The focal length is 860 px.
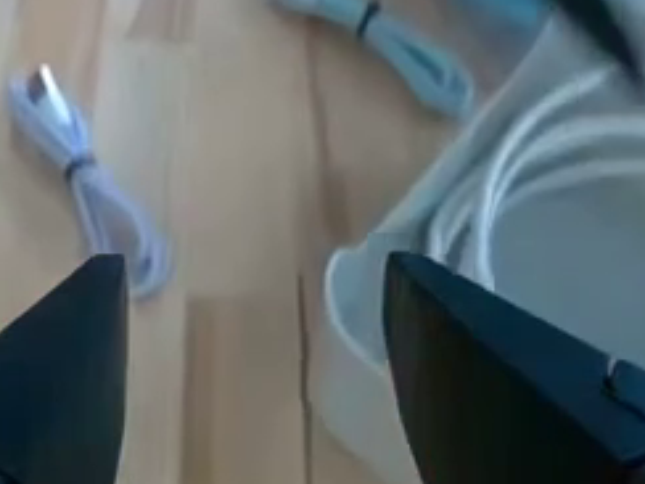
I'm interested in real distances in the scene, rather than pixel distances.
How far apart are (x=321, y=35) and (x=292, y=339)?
15.8cm

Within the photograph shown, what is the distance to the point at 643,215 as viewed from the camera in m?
0.39

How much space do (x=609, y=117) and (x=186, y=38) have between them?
187 millimetres

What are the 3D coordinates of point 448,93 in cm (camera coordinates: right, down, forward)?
(5.5, -6.7, 39.7)

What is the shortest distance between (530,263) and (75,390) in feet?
1.03

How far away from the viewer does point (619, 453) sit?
0.07 metres

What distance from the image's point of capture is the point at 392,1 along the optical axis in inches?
17.08

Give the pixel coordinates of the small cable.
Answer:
(80, 173)

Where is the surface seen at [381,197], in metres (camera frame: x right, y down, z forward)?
(0.024, -0.020, 0.375)

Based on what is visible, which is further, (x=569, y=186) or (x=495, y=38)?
(x=495, y=38)

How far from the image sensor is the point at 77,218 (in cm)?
33.9

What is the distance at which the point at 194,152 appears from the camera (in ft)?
1.20

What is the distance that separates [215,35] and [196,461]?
19.9 centimetres

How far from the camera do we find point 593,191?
39.3cm

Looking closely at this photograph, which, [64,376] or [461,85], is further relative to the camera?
[461,85]

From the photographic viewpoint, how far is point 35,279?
32.3 centimetres

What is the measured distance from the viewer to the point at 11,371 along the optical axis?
2.82 inches

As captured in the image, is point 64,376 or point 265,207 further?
point 265,207
